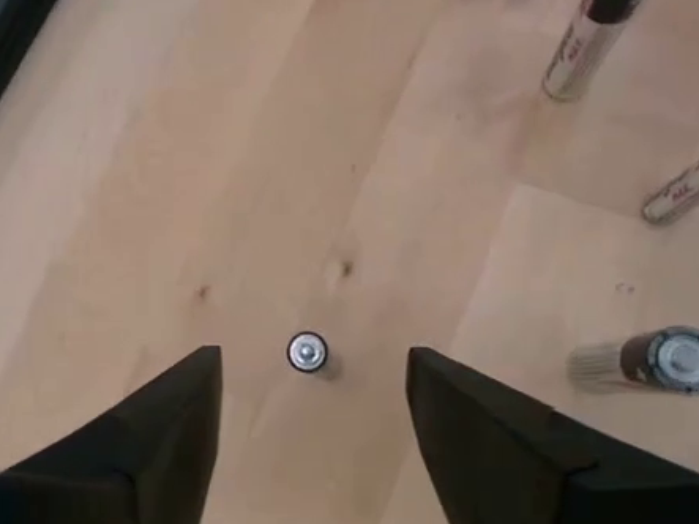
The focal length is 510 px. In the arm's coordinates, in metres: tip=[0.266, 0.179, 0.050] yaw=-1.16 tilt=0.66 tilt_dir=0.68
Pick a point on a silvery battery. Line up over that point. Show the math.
Silvery battery: at (669, 360)
Going straight down, the gripper lands at: (347, 385)
Offset right in the image ≈ 0.072 m
Offset up in the image ≈ 0.000 m
Image right, in the arm's axes = (cos(yaw), sin(yaw)) = (cos(-1.16), sin(-1.16)) = (0.399, -0.917)
Image up, in the arm's axes = (-sin(yaw), cos(yaw)) = (0.917, 0.399)
Move = offset right · image right + offset up · image up = 0.072 · (0.399, -0.917) + 0.000 · (0.917, 0.399) = (0.029, -0.066) m
Target = tip + move = (0.266, 0.179) + (0.029, -0.066) = (0.295, 0.113) m
Distance to move = √(0.029² + (-0.066)²) = 0.072 m
Lined up already (within 0.02 m)? 0.072 ≥ 0.02, so no
